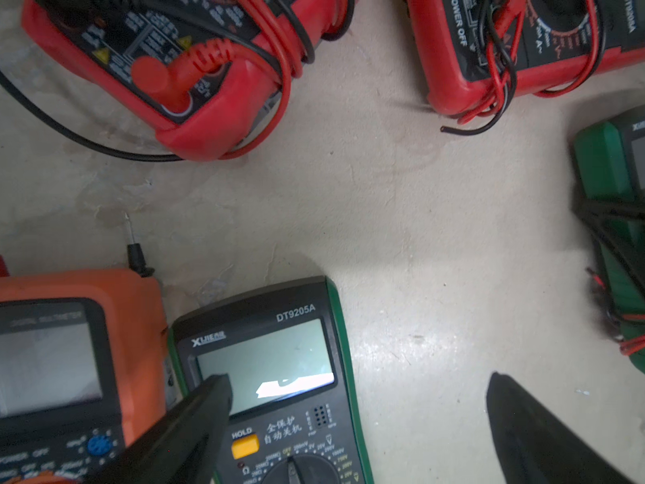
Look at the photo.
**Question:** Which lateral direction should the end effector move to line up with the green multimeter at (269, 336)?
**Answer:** left

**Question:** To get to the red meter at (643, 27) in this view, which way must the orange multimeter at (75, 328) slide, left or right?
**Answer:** right

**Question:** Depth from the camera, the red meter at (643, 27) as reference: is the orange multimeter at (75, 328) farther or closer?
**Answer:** closer

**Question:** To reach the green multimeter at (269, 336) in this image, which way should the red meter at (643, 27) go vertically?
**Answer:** down

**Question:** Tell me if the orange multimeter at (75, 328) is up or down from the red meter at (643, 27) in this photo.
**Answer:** down

